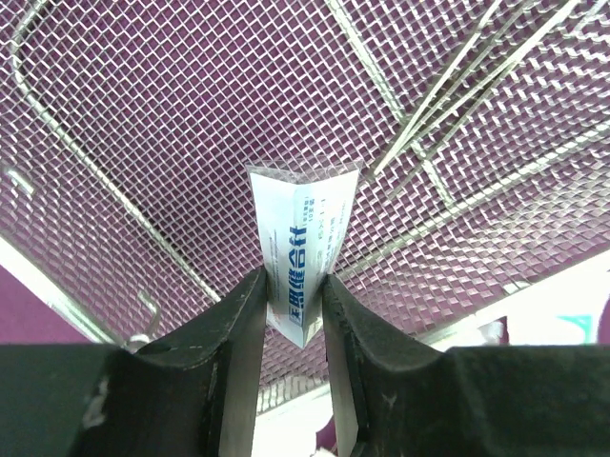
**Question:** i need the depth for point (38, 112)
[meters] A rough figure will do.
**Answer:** That's 0.20m.

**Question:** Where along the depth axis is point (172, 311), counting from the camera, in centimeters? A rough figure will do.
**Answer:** Its depth is about 23cm.

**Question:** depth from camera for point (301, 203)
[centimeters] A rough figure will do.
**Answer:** I'd say 11cm.

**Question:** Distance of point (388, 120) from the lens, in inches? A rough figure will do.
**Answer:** 8in.

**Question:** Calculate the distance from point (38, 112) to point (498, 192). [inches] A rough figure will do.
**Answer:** Roughly 10in in a straight line.

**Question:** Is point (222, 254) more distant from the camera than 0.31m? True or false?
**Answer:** false

